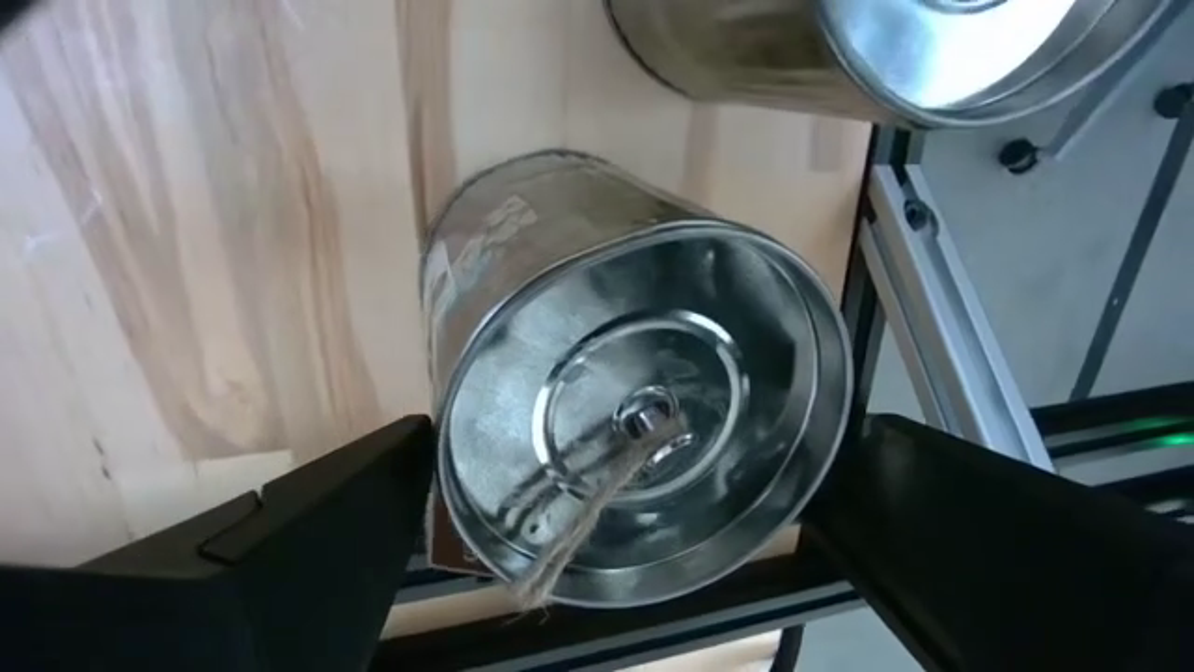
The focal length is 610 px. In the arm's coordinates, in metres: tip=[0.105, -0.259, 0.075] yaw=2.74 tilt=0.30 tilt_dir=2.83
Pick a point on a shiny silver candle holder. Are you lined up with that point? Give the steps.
Shiny silver candle holder: at (635, 430)
Where the gripper would land: (634, 419)
Offset right in the picture ~ 0.001 m
Offset up in the picture ~ -0.003 m
Picture right, in the arm's axes = (cos(yaw), sin(yaw)) = (cos(2.74), sin(2.74)) = (-0.920, 0.391)
Picture up, in the arm's axes = (-sin(yaw), cos(yaw)) = (-0.391, -0.920)
Move = offset right * picture right + offset up * picture up = 0.001 * (-0.920, 0.391) + (-0.003) * (-0.391, -0.920) = (0.000, 0.003) m
Target = tip + move = (0.105, -0.259) + (0.000, 0.003) = (0.105, -0.256) m
Distance to move = sqrt(0.000**2 + 0.003**2) = 0.003 m
Lined up (within 0.02 m)? 0.003 < 0.02, so yes
